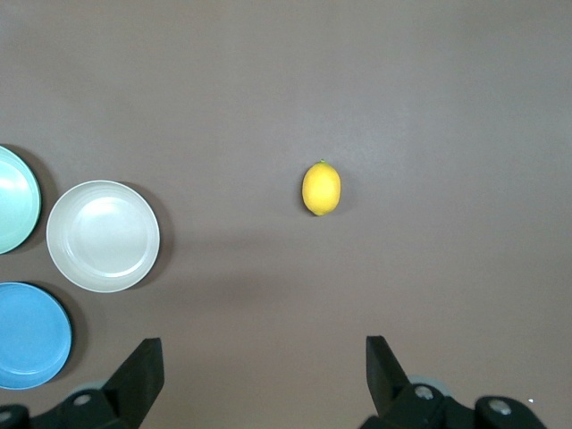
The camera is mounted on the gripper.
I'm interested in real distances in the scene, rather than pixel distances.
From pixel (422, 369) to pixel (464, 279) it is 18.8 cm.
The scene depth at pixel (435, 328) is 64.1 cm.
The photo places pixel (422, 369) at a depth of 64.7 cm.
